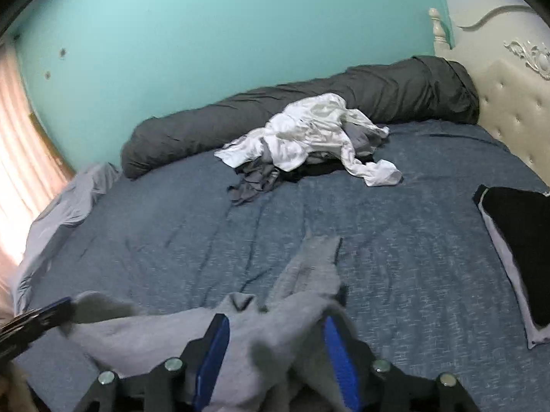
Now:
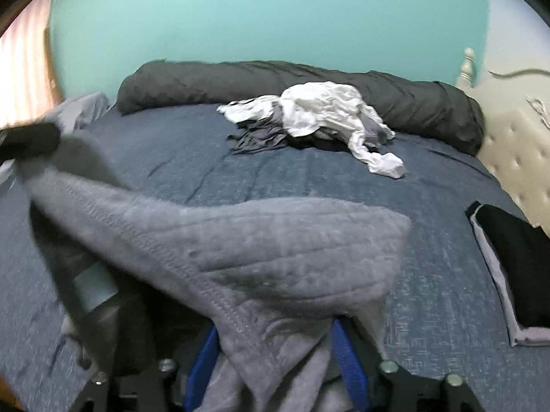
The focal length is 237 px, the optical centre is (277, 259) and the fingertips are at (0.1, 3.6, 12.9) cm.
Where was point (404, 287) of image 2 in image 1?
[404, 313]
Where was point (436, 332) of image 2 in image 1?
[438, 354]
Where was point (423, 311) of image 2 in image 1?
[424, 335]
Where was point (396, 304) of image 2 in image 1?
[395, 332]
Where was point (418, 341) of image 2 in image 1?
[417, 368]
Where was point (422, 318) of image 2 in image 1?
[423, 343]
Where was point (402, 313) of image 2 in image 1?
[401, 341]
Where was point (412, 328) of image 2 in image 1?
[411, 356]
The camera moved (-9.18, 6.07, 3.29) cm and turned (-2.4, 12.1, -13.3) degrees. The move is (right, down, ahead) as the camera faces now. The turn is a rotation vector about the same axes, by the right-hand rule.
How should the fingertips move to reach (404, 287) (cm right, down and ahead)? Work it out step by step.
Same point in image 1: (404, 313)
Lens distortion: significant, but it mostly cancels in the depth
Without the rotation = (404, 313) rotated by (2.4, -12.1, 13.3) degrees = (332, 319)
Shift in x = 332 − 404 = -72 px
Pixels from centre = 332 − 277 = 55 px
Depth = (focal length × move right − pixels from centre × move ahead) / shift = (237 × (-9.18) − 55 × 3.29) / (-72) = (-2175.66 − 180.95) / (-72) = -2356.61 / (-72) = 32.7 cm
Right of the camera ≈ 19.6 cm
Down from the camera ≈ 4.3 cm
Offset = (right, down, depth) − fingertips = (19.6, 4.3, 32.7) − (0.1, 3.6, 12.9) = (19.5, 0.7, 19.8) cm
Between the fingers? no
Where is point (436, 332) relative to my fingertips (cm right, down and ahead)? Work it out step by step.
Same point in image 1: (438, 354)
Lens distortion: too large to triangulate
Depth by eye ≈ 26.4 cm
Right of the camera ≈ 22.2 cm
Down from the camera ≈ 10.2 cm
Offset = (right, down, depth) − fingertips = (22.2, 10.2, 26.4) − (0.1, 3.6, 12.9) = (22.1, 6.6, 13.5) cm
Between the fingers? no
